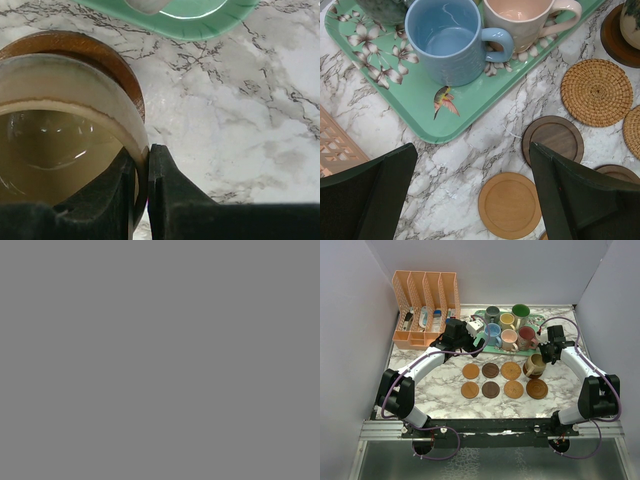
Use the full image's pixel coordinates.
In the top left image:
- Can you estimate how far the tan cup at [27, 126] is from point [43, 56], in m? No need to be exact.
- Around 0.06 m, point to point.
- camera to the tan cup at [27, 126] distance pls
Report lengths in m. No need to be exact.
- The depth is 0.17 m.
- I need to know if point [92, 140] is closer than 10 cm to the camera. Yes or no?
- no
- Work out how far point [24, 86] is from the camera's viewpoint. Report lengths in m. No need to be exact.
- It's roughly 0.11 m from the lens.
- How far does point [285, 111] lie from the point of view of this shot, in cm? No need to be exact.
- The camera is 23 cm from point [285, 111].
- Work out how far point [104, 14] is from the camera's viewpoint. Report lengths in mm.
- I'd say 186 mm.
